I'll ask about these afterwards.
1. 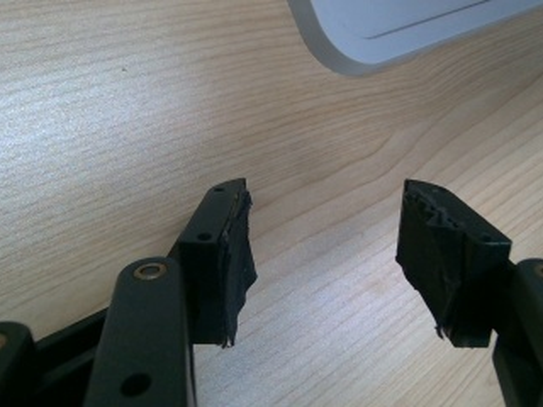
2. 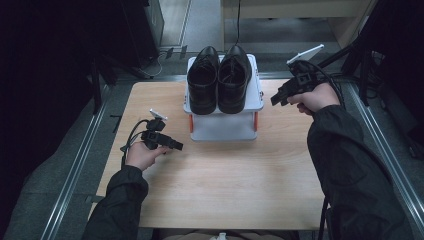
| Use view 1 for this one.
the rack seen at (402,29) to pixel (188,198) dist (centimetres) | 10.5 |
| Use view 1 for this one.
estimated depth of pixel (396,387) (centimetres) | 15.1 |
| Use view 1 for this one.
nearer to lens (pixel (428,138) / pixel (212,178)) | pixel (212,178) |
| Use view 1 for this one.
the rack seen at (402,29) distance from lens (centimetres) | 14.2 |
